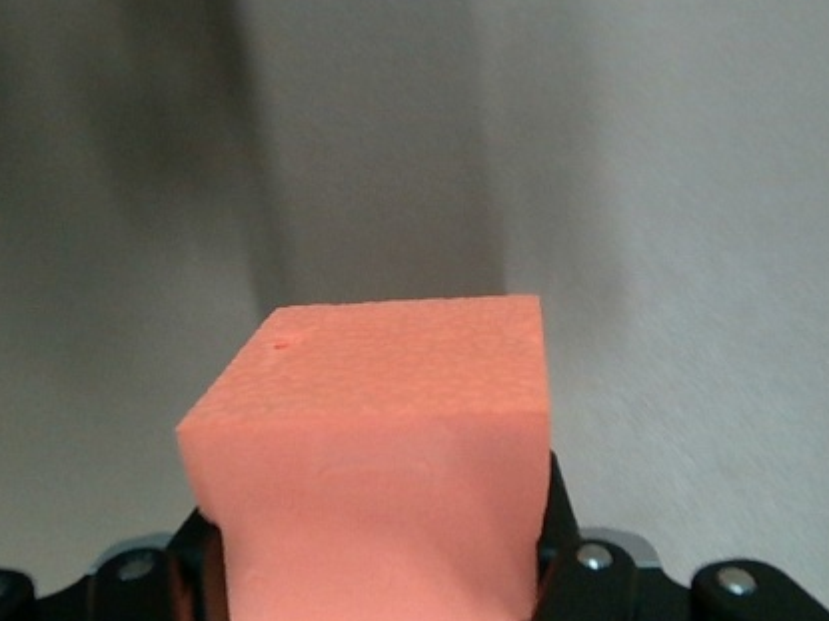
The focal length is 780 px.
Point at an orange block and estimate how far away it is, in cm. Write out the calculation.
Position in the image: (366, 452)
Endpoints: (192, 488), (546, 488)
Size in pixels = 546 - 192 = 354 px
True size ~ 5.5 cm
Depth = focal length * true size / size in pixels = 780 * 5.5 / 354 = 12.1 cm
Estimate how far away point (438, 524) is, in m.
0.12
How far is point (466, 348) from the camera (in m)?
0.14
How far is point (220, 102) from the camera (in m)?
0.22
